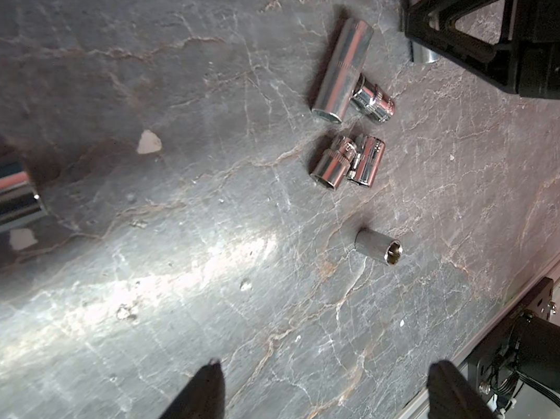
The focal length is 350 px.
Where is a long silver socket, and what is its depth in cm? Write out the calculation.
Position in the image: (342, 75)
Endpoints: (325, 119), (362, 21)
Size in the image = √((362 − 325)² + (119 − 21)²) = 105 px
Actual size ≈ 5.0 cm
Distance = focal length × actual size ÷ size in the image = 350 × 5.0 ÷ 105 = 16.7 cm
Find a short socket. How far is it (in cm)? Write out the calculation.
Position in the image: (335, 164)
Endpoints: (323, 184), (350, 139)
Size in the image = √((350 − 323)² + (184 − 139)²) = 52 px
Actual size ≈ 2.7 cm
Distance = focal length × actual size ÷ size in the image = 350 × 2.7 ÷ 52 = 18.2 cm
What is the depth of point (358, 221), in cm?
22.0
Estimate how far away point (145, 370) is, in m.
0.148
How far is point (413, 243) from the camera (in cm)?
26.2
